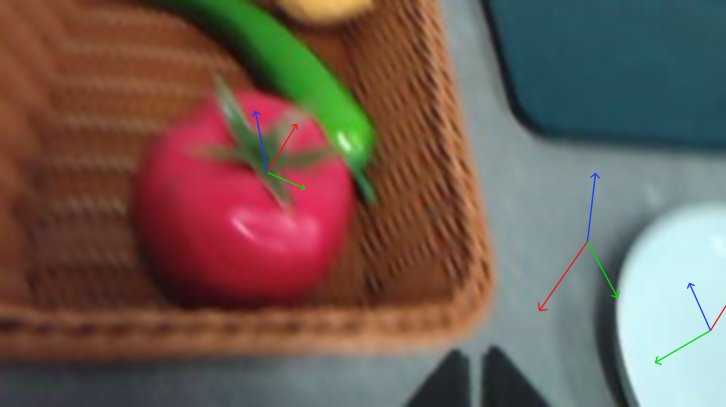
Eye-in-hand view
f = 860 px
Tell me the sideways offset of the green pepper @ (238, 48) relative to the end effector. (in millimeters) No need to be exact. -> left 110 millimetres
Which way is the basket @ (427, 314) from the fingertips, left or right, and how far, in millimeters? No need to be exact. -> left 19 millimetres
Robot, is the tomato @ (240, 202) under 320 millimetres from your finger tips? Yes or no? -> yes
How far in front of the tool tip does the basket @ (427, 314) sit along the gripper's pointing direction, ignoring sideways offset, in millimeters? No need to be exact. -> about 164 millimetres
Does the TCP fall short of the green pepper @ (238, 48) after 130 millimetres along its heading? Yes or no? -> yes
